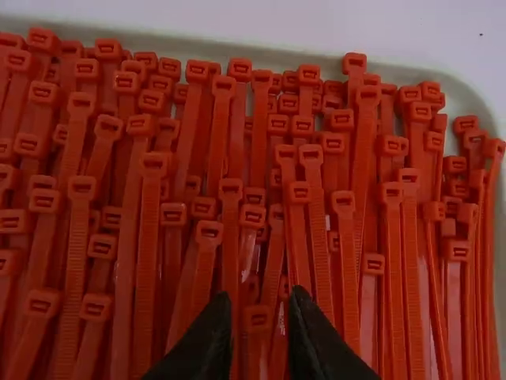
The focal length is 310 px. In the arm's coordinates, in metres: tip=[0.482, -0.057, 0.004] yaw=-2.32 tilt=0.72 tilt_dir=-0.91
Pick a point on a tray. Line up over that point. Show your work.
Tray: at (455, 78)
Where the gripper would land: (256, 301)
Offset right in the image ≈ 0.094 m
Offset up in the image ≈ 0.097 m
Image right, in the arm's axes = (cos(yaw), sin(yaw)) = (cos(-2.32), sin(-2.32)) = (-0.681, -0.732)
Image up, in the arm's axes = (-sin(yaw), cos(yaw)) = (0.732, -0.681)
Move = offset right × image right + offset up × image up = 0.094 × (-0.681, -0.732) + 0.097 × (0.732, -0.681) = (0.007, -0.135) m
Target = tip + move = (0.482, -0.057) + (0.007, -0.135) = (0.489, -0.192) m
Distance to move = √(0.007² + (-0.135)²) = 0.135 m
Lined up already (within 0.02 m)? 0.135 ≥ 0.02, so no
